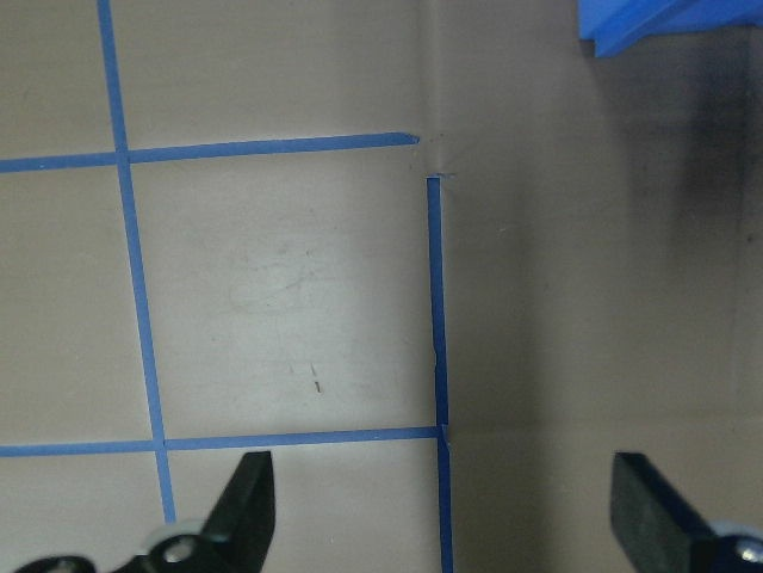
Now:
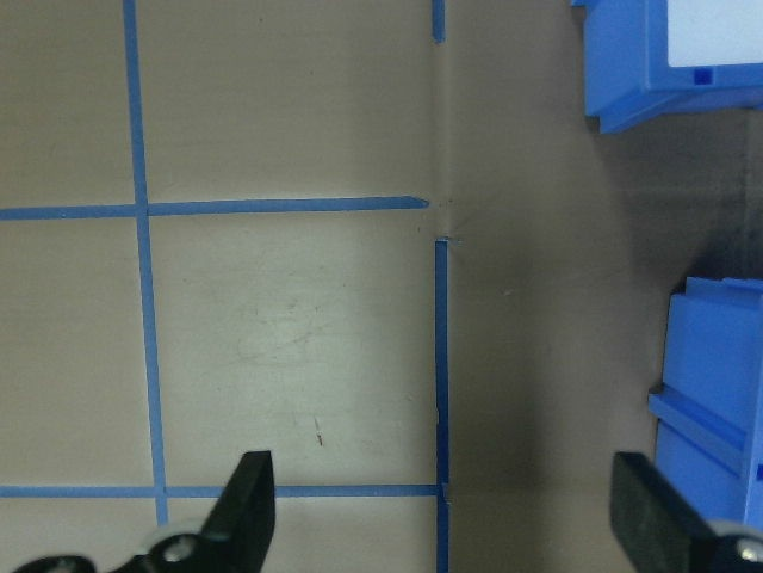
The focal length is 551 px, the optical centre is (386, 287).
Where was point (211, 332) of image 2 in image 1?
[201, 281]
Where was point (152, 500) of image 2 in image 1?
[151, 454]
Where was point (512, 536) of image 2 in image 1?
[513, 474]
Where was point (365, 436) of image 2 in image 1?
[363, 381]
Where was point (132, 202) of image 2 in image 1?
[112, 149]
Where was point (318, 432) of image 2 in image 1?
[316, 379]
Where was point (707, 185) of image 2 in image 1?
[707, 109]
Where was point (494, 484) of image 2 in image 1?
[494, 423]
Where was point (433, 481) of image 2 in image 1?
[432, 423]
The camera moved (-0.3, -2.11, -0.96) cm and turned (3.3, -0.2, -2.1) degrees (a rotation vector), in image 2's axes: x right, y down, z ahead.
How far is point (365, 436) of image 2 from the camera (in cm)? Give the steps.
Same point in image 1: (363, 381)
Lens distortion: small
Corrected for the turn = (363, 381) rotated by (-3.3, 0.2, 2.1) degrees = (361, 413)
Shift in y = 413 - 436 = -23 px
Pixels from centre = 413 - 287 = 126 px
Depth = (focal length * move down - pixels from centre * move ahead) / shift = (551 * (-2.11) - 126 * (-0.96)) / (-23) = (-1162.61 - (-120.96)) / (-23) = -1041.65 / (-23) = 45.3 cm
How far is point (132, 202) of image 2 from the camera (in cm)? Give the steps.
Same point in image 1: (112, 149)
Lens distortion: small
Corrected for the turn = (112, 149) rotated by (-3.3, 0.2, 2.1) degrees = (123, 173)
Shift in y = 173 - 202 = -29 px
Pixels from centre = 173 - 287 = -114 px
Depth = (focal length * move down - pixels from centre * move ahead) / shift = (551 * (-2.11) - (-114) * (-0.96)) / (-29) = (-1162.61 - 109.44) / (-29) = -1272.05 / (-29) = 43.9 cm
